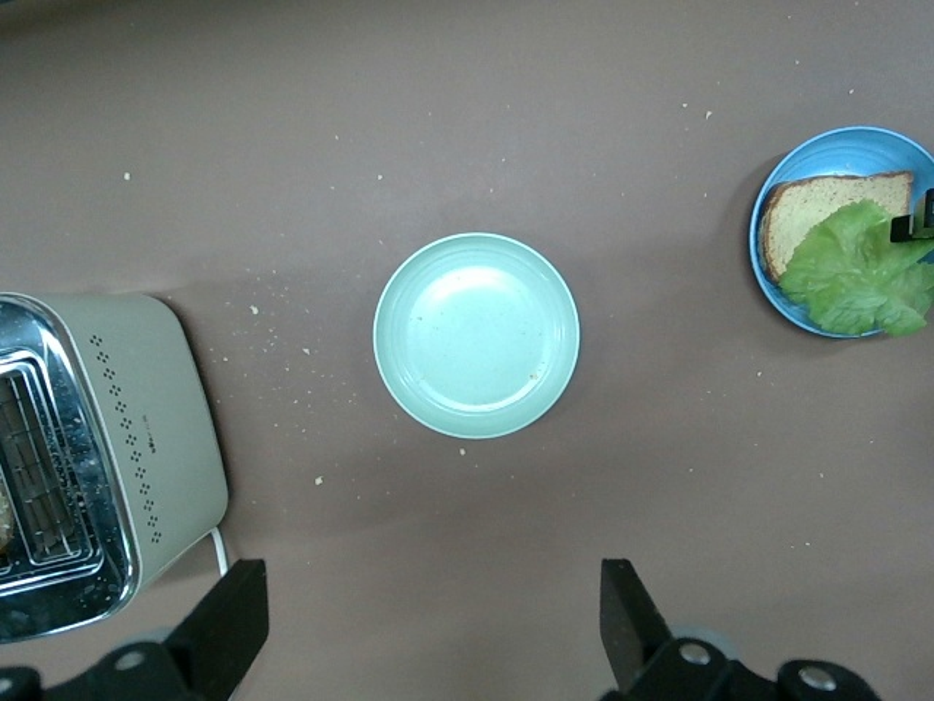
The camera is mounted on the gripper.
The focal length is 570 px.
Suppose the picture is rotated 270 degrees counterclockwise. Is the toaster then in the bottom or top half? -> top
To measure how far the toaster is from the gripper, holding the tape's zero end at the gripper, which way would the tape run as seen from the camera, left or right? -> left
